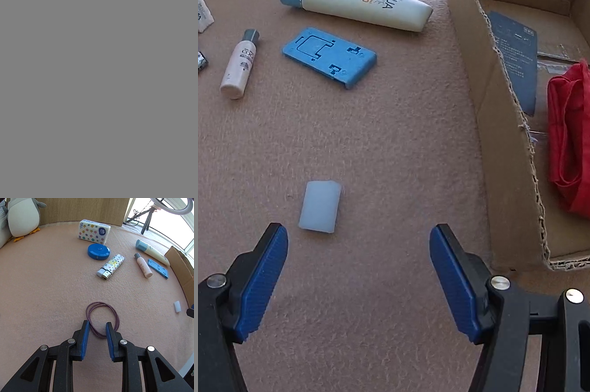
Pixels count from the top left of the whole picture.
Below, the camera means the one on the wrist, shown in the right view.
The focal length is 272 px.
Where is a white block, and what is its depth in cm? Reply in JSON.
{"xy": [320, 206], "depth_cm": 15.4}
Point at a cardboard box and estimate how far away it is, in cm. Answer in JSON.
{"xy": [492, 98], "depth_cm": 13.3}
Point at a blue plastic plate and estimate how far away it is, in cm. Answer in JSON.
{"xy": [330, 56], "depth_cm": 20.1}
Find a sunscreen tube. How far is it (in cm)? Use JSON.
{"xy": [365, 2], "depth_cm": 20.0}
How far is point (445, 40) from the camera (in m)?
0.20
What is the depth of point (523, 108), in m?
0.17
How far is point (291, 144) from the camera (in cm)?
18.2
